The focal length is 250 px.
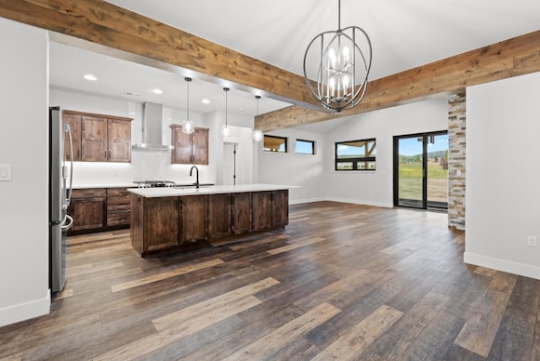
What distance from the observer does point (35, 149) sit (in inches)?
82.9

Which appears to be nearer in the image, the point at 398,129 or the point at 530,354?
the point at 530,354

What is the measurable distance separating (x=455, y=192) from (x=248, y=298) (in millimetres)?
5055

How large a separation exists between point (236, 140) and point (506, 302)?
583 cm

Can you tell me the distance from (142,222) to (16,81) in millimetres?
1994

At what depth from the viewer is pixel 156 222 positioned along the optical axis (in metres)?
3.47

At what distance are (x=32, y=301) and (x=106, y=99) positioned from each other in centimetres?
461

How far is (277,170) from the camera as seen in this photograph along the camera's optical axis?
8.57 m

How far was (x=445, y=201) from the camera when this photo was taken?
7123 millimetres

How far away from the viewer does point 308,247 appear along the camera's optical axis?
385 centimetres

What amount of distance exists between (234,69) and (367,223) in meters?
4.33

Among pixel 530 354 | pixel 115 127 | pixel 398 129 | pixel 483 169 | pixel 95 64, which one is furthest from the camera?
pixel 398 129

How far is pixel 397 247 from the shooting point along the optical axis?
3.84m

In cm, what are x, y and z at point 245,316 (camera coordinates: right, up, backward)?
(-20, -113, -207)

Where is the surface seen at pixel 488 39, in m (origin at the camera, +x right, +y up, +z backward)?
(2.60, 1.67, -2.83)

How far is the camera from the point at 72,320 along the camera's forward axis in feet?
6.70

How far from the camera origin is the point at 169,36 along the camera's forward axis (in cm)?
274

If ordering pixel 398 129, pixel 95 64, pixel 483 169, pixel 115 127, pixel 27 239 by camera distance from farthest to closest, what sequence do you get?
pixel 398 129, pixel 115 127, pixel 95 64, pixel 483 169, pixel 27 239

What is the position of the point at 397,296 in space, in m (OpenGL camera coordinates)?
(1.24, -1.12, -2.39)

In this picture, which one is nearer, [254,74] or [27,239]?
[27,239]

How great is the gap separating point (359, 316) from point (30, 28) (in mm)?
3651

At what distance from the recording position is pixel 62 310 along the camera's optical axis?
2.19m
